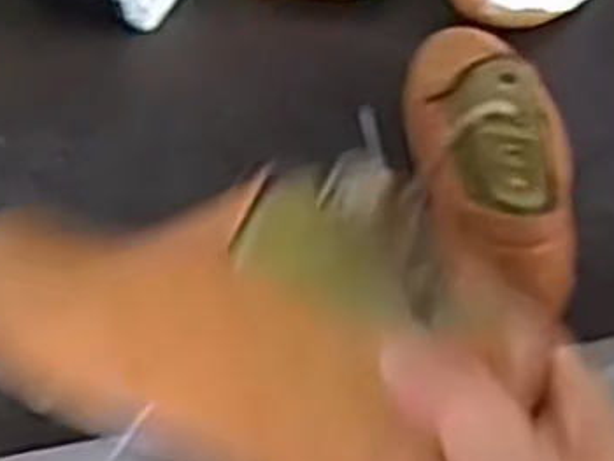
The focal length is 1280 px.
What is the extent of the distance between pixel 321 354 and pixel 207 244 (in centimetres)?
7.1

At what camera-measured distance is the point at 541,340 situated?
0.40 m

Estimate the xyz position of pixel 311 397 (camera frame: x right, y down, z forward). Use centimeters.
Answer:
(0.1, 5.1, 39.3)

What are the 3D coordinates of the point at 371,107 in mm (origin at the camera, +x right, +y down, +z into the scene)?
(40, -77, 809)

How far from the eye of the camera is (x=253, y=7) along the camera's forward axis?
916 millimetres

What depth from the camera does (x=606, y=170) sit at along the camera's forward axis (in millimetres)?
783

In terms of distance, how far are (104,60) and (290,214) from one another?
0.44 metres

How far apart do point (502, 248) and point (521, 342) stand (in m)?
0.22

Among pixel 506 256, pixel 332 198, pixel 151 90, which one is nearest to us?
pixel 332 198

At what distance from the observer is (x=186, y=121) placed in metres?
0.78

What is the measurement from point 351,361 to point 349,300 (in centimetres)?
2.2

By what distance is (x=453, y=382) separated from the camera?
14.25 inches

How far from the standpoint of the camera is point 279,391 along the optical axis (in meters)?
0.40

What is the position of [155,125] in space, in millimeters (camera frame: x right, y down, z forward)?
(-92, -64, 769)

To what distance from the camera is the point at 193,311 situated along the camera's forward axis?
432mm

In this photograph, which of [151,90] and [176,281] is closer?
[176,281]

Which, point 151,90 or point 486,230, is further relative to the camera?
point 151,90

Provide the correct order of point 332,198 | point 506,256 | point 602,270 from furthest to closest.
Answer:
1. point 602,270
2. point 506,256
3. point 332,198

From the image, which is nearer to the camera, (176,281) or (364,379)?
(364,379)

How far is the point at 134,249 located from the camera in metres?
0.46

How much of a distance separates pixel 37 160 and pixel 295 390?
0.37 metres

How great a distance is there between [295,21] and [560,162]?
0.28 m

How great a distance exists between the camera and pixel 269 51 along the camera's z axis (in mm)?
869
